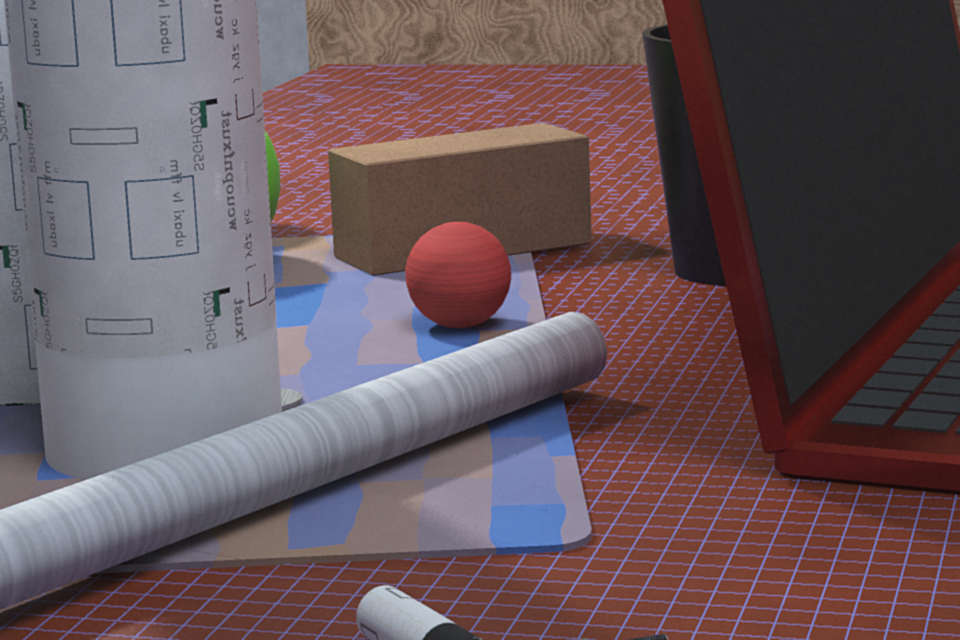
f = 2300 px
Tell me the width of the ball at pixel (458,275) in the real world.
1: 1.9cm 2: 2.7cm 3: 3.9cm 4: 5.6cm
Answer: 3
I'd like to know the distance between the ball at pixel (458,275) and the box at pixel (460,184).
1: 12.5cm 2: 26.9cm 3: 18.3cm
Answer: 1
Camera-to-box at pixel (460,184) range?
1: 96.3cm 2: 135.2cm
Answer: 1
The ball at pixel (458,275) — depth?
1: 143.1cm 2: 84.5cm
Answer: 2
